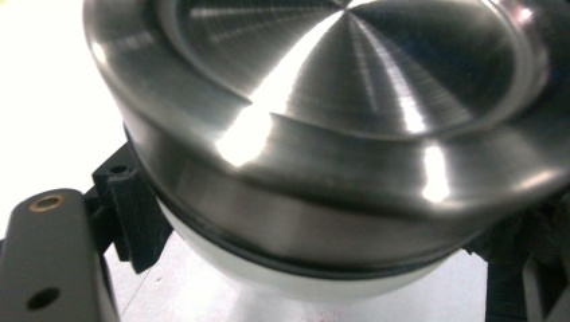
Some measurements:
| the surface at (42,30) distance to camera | 30 cm. |
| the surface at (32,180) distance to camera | 21 cm. |
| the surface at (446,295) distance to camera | 18 cm. |
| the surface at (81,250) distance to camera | 6 cm. |
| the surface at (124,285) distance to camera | 18 cm. |
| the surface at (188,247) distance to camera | 19 cm. |
